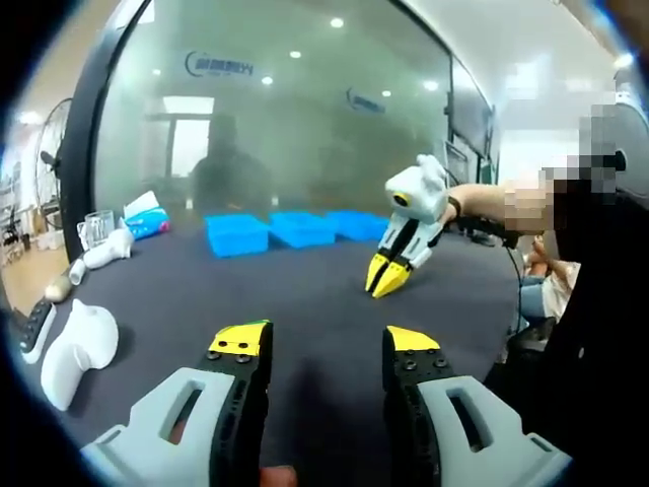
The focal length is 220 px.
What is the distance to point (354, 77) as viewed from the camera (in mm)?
741

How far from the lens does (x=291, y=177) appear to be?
72.7 centimetres

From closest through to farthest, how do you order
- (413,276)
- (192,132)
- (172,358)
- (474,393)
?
(474,393), (172,358), (413,276), (192,132)

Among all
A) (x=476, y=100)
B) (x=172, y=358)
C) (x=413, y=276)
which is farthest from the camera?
(x=476, y=100)

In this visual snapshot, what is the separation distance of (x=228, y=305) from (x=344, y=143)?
0.765 meters

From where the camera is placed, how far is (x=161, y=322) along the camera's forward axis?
6.59 inches

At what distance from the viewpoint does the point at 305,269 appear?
0.362 m

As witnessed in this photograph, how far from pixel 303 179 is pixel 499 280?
68.4 centimetres

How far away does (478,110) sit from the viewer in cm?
78.4

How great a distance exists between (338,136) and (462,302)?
737mm

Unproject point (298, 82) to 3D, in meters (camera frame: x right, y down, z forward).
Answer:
(-0.117, -0.558, 0.625)

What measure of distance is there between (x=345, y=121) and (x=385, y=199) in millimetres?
436

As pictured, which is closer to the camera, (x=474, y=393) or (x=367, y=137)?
(x=474, y=393)

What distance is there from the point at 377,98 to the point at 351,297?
0.941 metres

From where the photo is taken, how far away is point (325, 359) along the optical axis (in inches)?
6.65

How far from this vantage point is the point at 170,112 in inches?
16.55

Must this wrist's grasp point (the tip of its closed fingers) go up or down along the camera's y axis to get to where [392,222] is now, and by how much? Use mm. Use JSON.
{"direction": "up", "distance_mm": 73}

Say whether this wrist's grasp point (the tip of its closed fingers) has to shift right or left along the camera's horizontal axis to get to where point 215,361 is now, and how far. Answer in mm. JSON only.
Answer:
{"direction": "left", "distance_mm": 42}

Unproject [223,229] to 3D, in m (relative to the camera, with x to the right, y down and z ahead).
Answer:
(-0.206, -0.015, 0.376)

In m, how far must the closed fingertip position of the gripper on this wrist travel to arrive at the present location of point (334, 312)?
0.127

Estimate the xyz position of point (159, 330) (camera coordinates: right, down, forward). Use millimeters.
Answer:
(-179, 97, 155)

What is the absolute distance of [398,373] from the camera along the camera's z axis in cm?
6.7

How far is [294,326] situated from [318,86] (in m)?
0.810

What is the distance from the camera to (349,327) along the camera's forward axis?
219 millimetres

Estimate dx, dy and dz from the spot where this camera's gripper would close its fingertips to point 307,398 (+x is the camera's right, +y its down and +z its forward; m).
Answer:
(-0.015, 0.068, 0.001)

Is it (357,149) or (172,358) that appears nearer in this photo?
(172,358)

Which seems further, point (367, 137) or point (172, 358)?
point (367, 137)
